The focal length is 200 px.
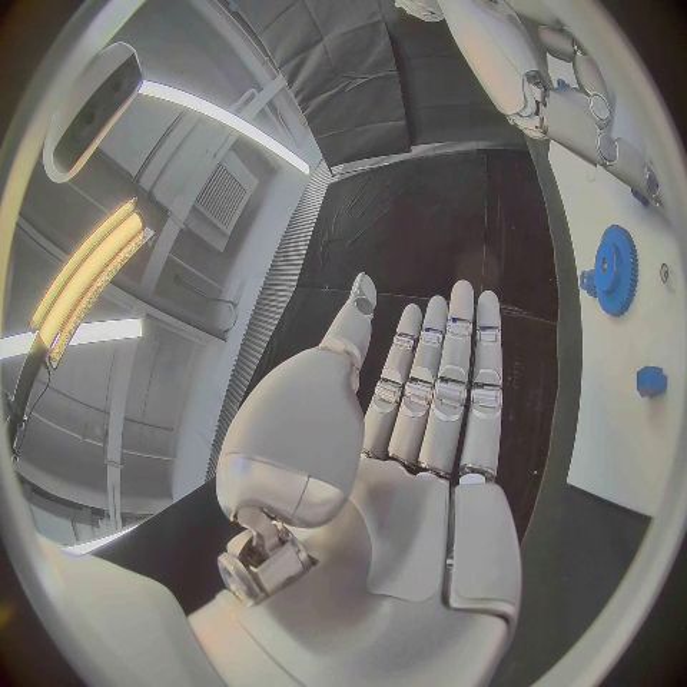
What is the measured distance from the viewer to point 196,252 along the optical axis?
1.424m

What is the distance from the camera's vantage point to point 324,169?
143.8 cm

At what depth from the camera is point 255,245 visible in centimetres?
162.0

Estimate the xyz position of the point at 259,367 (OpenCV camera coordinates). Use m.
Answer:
(-0.488, 0.092, 1.019)

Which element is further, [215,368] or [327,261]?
[215,368]

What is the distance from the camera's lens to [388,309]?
75.9cm

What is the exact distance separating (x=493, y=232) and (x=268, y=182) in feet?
7.478

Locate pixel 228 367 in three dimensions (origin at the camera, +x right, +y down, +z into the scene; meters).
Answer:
(-0.904, 0.126, 1.313)

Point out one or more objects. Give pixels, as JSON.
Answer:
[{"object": "gear", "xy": [617, 268]}]

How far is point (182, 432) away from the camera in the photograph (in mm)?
1340

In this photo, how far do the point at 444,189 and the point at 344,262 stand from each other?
0.591 m

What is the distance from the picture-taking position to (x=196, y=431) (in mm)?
1254

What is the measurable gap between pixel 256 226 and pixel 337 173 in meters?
0.949

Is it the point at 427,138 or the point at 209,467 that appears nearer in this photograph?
the point at 427,138

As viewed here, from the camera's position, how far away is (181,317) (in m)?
1.272

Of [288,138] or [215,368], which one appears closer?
[215,368]

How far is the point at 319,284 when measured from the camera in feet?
3.348

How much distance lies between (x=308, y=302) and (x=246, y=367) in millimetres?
570
